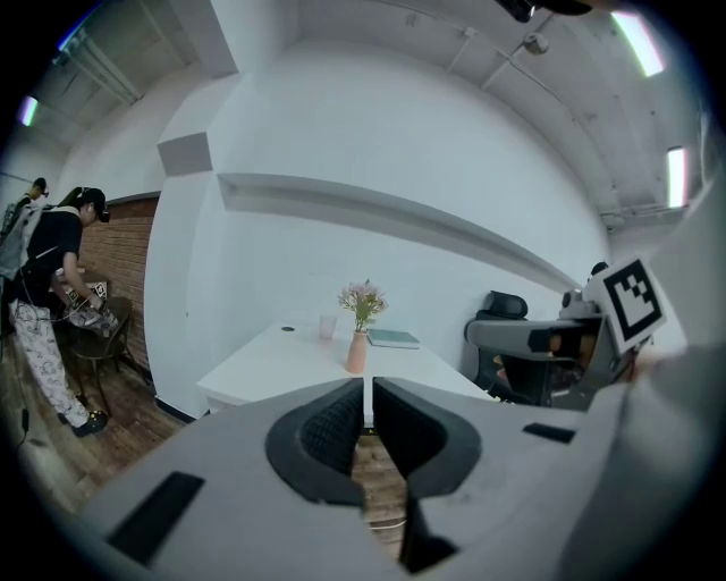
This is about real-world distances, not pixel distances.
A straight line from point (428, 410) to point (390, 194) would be 88.1 cm long.
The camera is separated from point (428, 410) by 6.8 cm.
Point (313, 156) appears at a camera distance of 70.2 cm.
